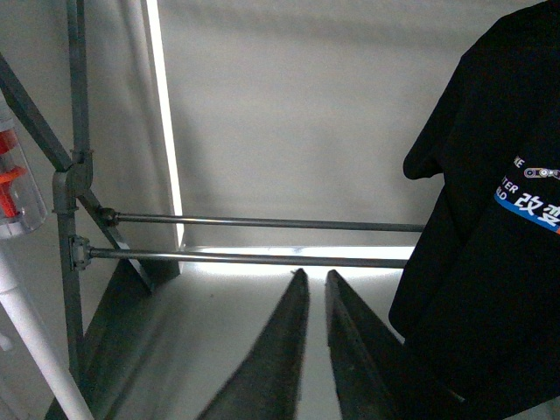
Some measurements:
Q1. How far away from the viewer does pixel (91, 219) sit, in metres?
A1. It's about 1.005m away.

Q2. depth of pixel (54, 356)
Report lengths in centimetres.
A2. Looks like 63.7cm.

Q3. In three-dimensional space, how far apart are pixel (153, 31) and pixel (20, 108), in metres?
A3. About 0.557m.

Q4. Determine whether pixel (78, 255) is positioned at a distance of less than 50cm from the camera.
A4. nope

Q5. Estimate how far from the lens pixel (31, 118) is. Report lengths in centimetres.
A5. Around 66.5cm.

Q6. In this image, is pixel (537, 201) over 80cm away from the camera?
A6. nope

